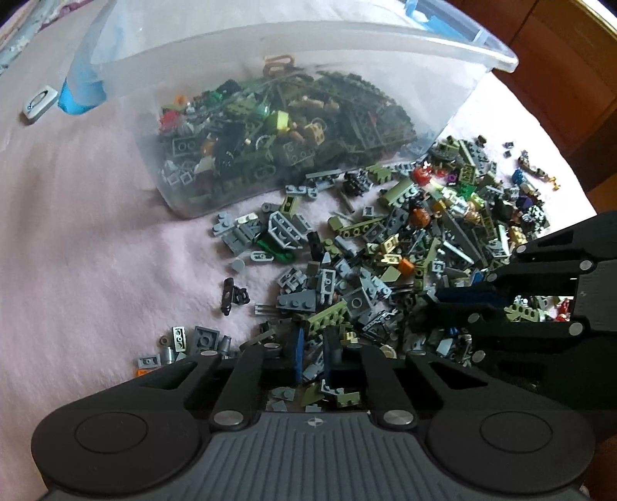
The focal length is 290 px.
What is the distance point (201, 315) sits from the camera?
0.579 ft

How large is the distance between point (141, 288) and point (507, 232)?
0.320m

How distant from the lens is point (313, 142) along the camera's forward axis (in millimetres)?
182

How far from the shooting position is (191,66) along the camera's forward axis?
83 mm

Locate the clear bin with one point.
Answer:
[270, 127]

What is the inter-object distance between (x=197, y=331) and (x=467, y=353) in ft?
0.618

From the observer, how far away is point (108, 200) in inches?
7.69

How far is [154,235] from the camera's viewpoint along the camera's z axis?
0.626ft

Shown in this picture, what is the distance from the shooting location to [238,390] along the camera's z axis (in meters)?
0.071

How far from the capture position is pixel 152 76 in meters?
0.079

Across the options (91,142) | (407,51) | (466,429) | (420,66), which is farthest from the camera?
(91,142)

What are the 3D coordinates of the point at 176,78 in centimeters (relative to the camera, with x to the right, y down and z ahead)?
(-5.4, -7.2, 8.5)

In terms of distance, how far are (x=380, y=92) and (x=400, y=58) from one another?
0.098 ft

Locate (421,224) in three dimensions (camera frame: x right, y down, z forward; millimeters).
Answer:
(81, -29, 209)

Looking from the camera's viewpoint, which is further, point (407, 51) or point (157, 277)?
point (157, 277)

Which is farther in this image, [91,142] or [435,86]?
[91,142]

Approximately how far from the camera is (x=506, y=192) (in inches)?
10.19

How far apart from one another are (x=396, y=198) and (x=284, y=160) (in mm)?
95
